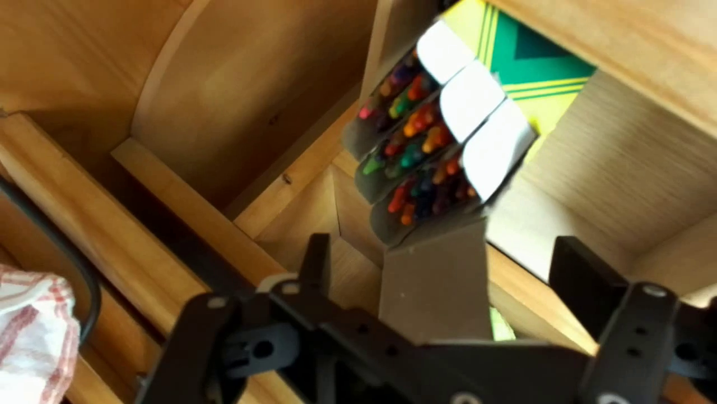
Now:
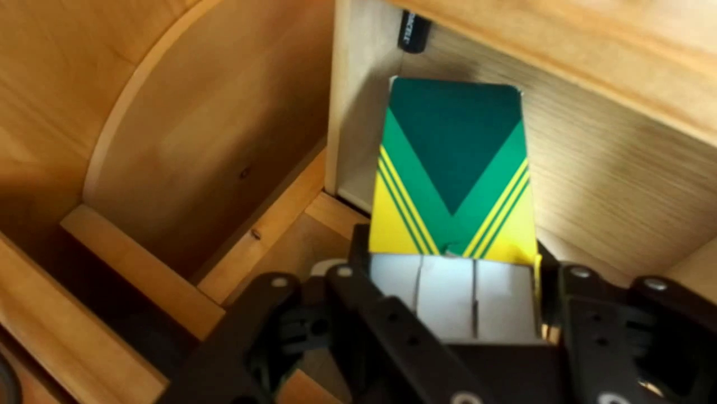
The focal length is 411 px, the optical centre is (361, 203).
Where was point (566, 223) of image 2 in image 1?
[572, 192]
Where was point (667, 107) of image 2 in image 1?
[673, 98]
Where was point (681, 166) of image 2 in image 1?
[686, 149]
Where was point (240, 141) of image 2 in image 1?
[272, 87]
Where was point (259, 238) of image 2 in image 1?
[289, 182]
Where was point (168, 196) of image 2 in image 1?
[204, 135]
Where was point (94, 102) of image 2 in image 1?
[146, 42]
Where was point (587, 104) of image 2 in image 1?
[608, 83]
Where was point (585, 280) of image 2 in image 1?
on the gripper
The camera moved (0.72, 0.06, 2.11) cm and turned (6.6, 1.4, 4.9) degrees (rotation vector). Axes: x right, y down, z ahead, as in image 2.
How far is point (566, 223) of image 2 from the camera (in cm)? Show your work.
Same point in image 1: (572, 192)
Lens distortion: small
Corrected for the turn = (572, 192) rotated by (-6.6, -1.4, -4.9) degrees = (560, 222)
Disparity in x = 560 − 566 = -6 px, too small to triangulate
Estimated depth ≈ 23.6 cm
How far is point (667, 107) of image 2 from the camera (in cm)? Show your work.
Same point in image 1: (673, 98)
Lens distortion: small
Corrected for the turn = (673, 98) rotated by (-6.6, -1.4, -4.9) degrees = (642, 124)
Disparity in x = 642 − 667 = -25 px
Pixels from centre = 642 − 361 = 281 px
Depth = (focal length × move right − pixels from centre × move ahead) / disparity = (411 × 0.72 − 281 × 2.11) / (-25) = (295.92 − 592.91) / (-25) = -296.99 / (-25) = 11.9 cm
